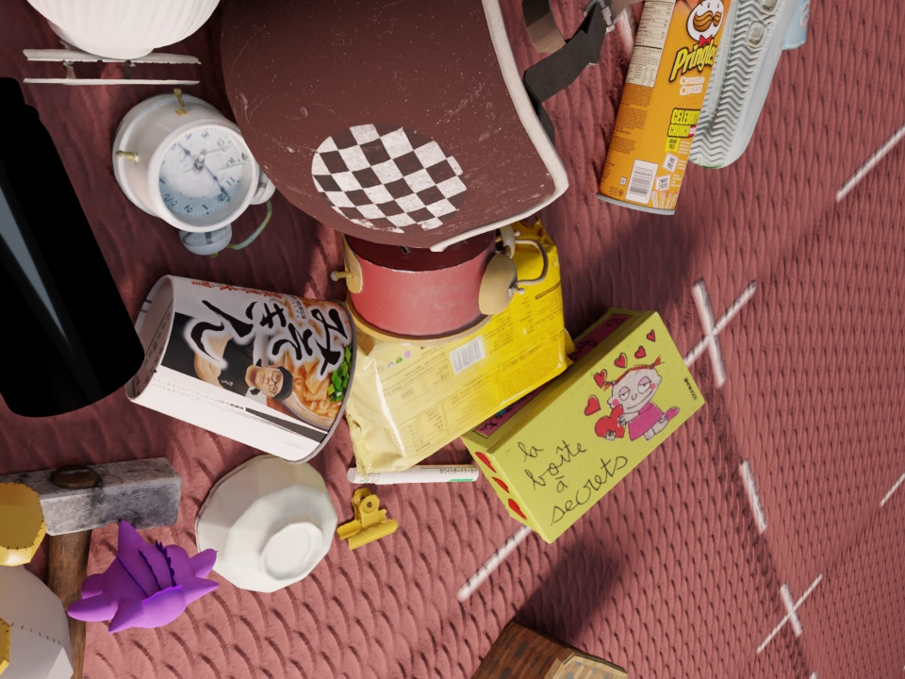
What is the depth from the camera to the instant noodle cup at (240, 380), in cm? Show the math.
Edge pixels: (135, 329), (353, 366)
True size across the view: about 15.3 cm
Apparent size = sqrt((353 - 135)^2 + (366 - 329)^2) = 221 px
Focal length: about 870 px
Depth = focal length * true size / apparent size = 870 * 15.3 / 221 = 60.2 cm
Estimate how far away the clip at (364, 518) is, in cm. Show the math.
Edge pixels: (355, 490), (390, 534)
True size across the view: about 5.1 cm
Apparent size = sqrt((390 - 355)^2 + (534 - 490)^2) = 56 px
Depth = focal length * true size / apparent size = 870 * 5.1 / 56 = 79.2 cm
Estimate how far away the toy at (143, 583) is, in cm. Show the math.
Edge pixels: (68, 615), (216, 552)
True size across the view: about 10.9 cm
Apparent size = sqrt((216 - 68)^2 + (615 - 552)^2) = 161 px
Depth = focal length * true size / apparent size = 870 * 10.9 / 161 = 58.9 cm
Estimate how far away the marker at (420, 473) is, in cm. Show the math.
Edge pixels: (346, 476), (479, 472)
True size across the view: about 12.4 cm
Apparent size = sqrt((479 - 346)^2 + (476 - 472)^2) = 133 px
Depth = focal length * true size / apparent size = 870 * 12.4 / 133 = 81.1 cm
